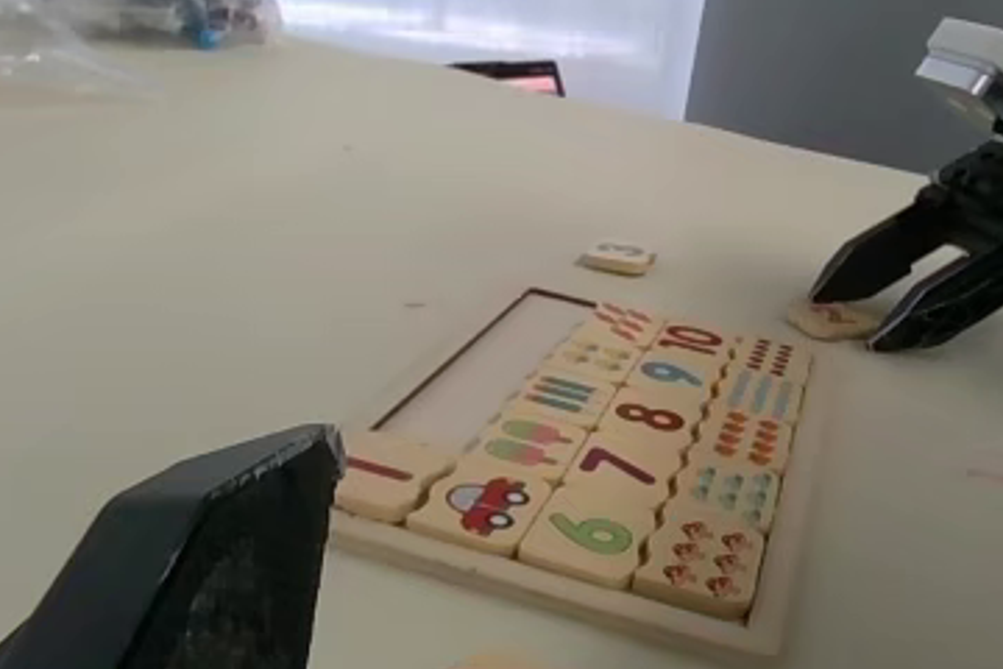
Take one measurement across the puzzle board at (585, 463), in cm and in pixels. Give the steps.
Real size ≈ 13.2 cm
Edges: (356, 423), (806, 502)
Size in the image = √((806 - 356)² + (502 - 423)²) = 457 px
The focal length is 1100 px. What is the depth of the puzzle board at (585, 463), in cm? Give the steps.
Distance = focal length × real size / size in the image = 1100 × 13.2 / 457 = 31.8 cm
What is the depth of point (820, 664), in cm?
25.1
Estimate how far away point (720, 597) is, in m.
0.260
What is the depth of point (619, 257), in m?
0.499
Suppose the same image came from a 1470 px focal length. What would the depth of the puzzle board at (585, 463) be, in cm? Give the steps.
Distance = focal length × real size / size in the image = 1470 × 13.2 / 457 = 42.5 cm
